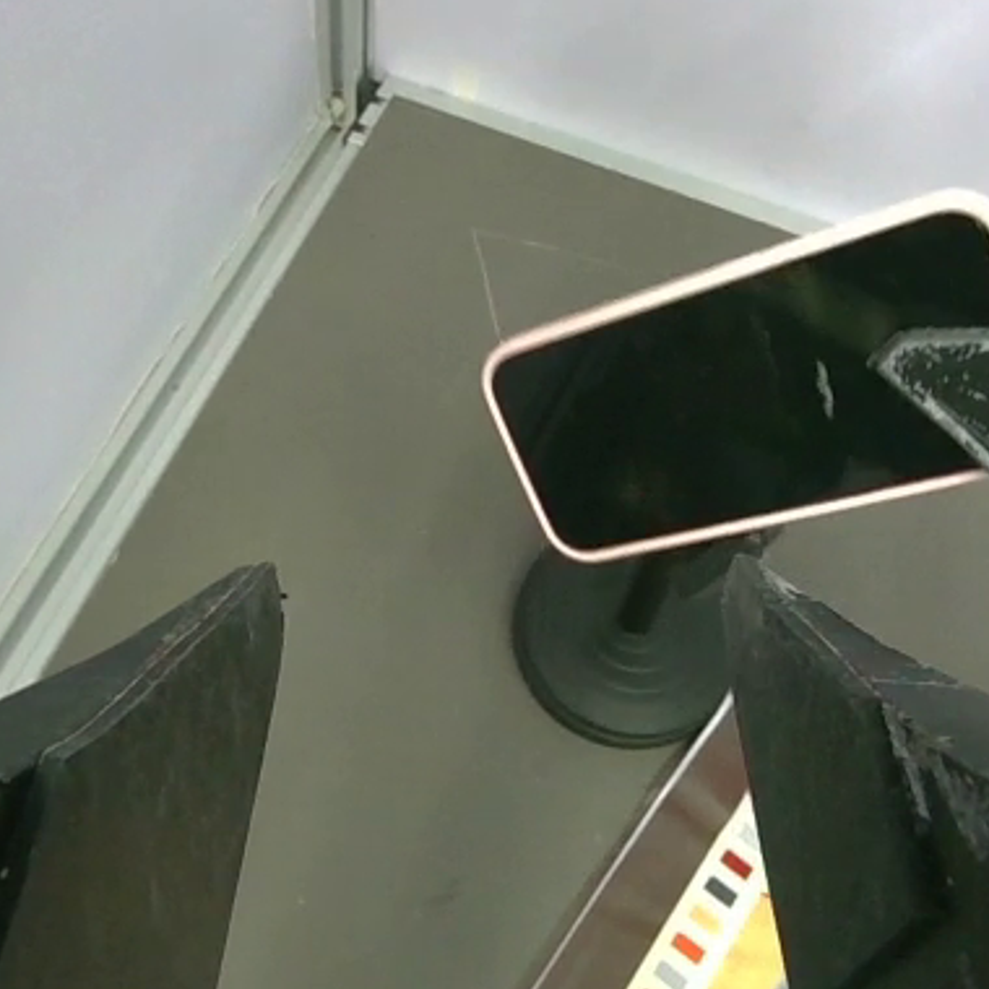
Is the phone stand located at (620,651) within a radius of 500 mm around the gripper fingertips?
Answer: yes
